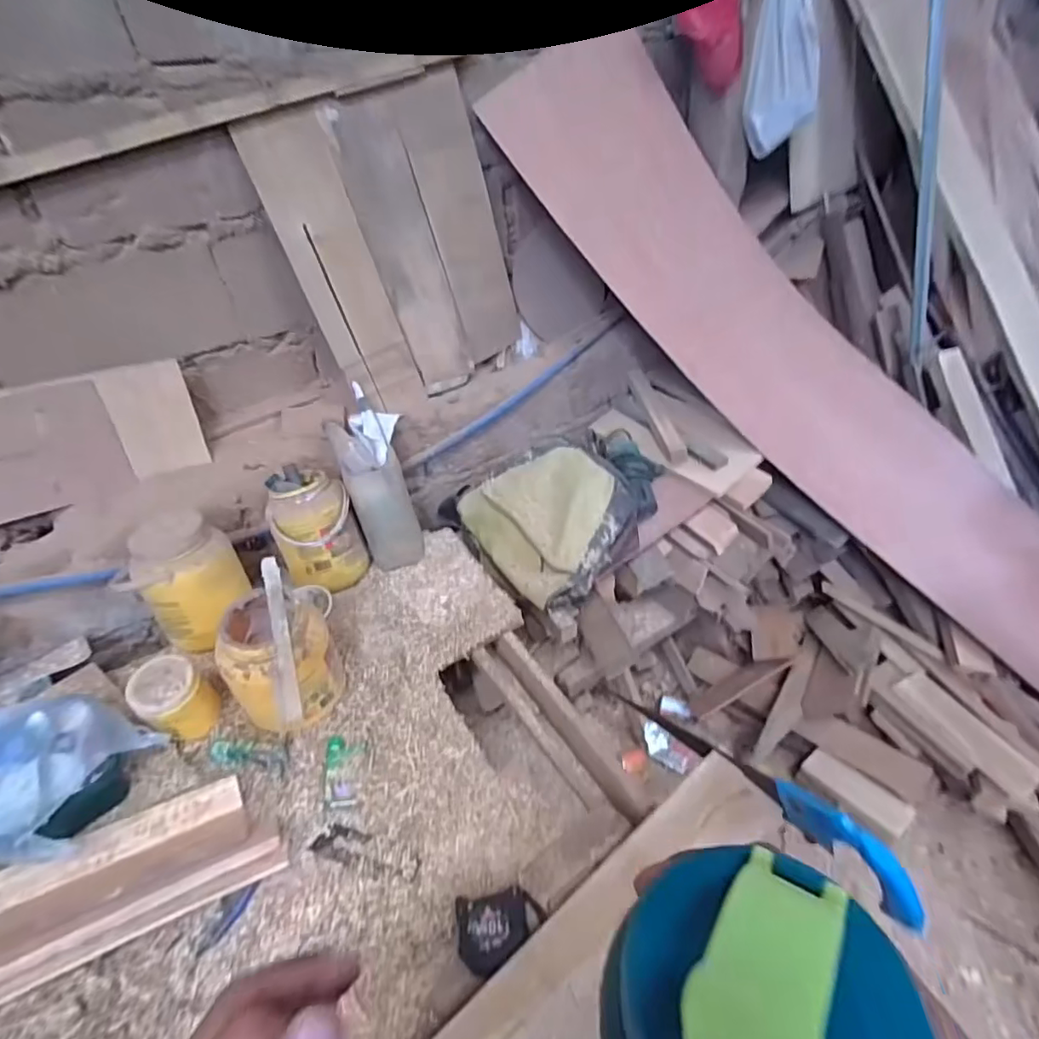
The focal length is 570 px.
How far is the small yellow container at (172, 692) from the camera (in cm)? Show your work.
Opposite edges: (124, 697), (220, 697)
Real size ≈ 14.5 cm
Size in pixels = 220 - 124 = 96 px
Distance = focal length × real size / size in pixels = 570 × 14.5 / 96 = 86.1 cm
